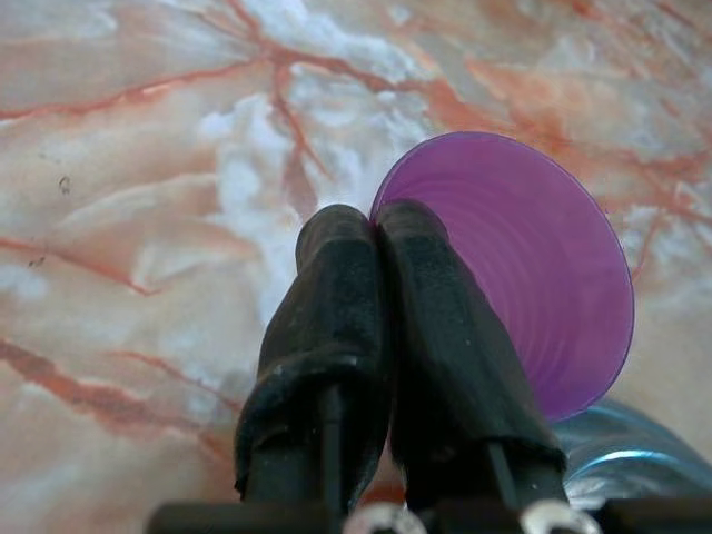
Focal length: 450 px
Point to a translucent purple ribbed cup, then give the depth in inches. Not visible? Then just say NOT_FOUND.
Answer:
(524, 268), 5.7 inches
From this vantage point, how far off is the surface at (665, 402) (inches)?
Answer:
~9.8 inches
